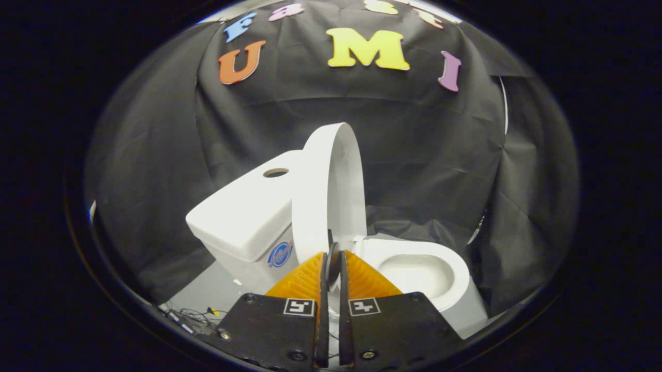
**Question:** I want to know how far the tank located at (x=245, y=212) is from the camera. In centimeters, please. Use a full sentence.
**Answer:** The distance between the lens and the tank located at (x=245, y=212) is 18 centimeters.

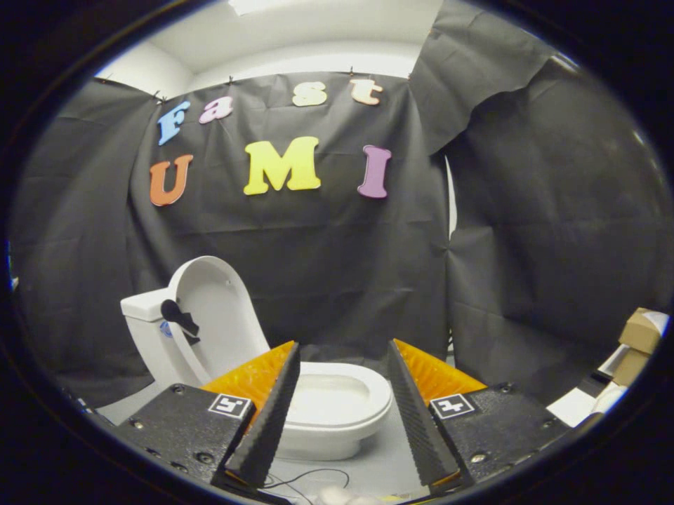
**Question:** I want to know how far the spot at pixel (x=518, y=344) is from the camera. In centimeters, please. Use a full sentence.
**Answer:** The distance between the lens and the spot at pixel (x=518, y=344) is 49 centimeters.

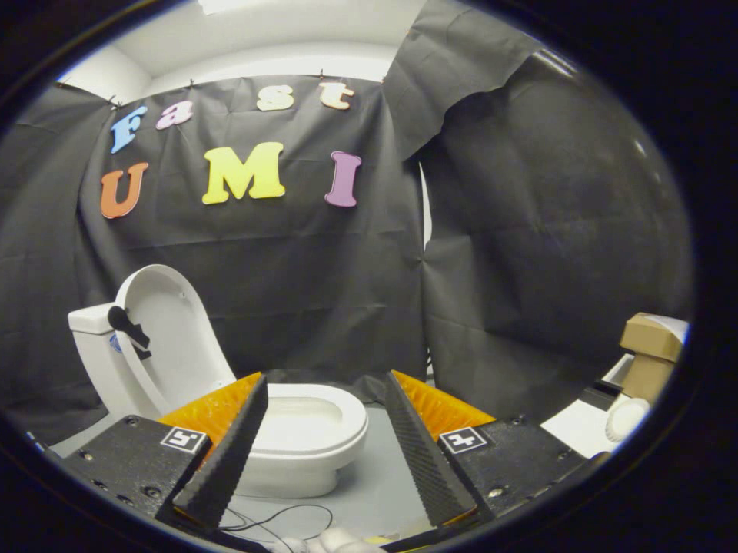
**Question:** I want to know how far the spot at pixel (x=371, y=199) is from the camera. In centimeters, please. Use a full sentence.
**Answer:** The distance between the lens and the spot at pixel (x=371, y=199) is 115 centimeters.

